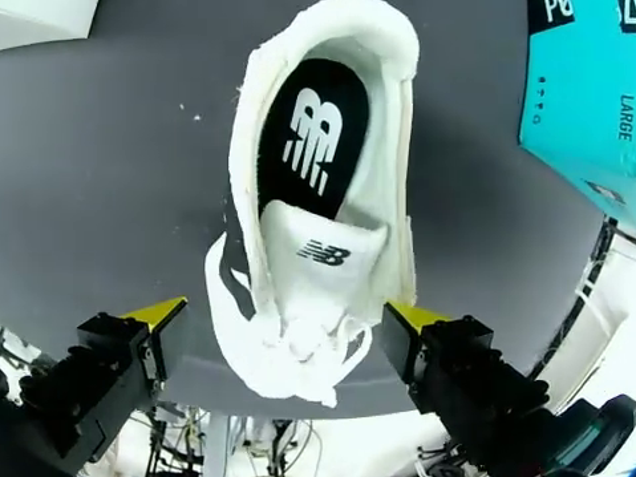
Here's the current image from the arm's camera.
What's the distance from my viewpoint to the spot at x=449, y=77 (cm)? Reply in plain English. From the viewpoint of this photo, the spot at x=449, y=77 is 18.9 centimeters away.
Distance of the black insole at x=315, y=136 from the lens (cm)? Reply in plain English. The estimated depth of the black insole at x=315, y=136 from the camera is 15.2 centimeters.
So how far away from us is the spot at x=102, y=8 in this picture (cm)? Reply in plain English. The spot at x=102, y=8 is at a depth of 11.4 centimeters.
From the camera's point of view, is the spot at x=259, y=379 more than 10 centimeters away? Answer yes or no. Yes
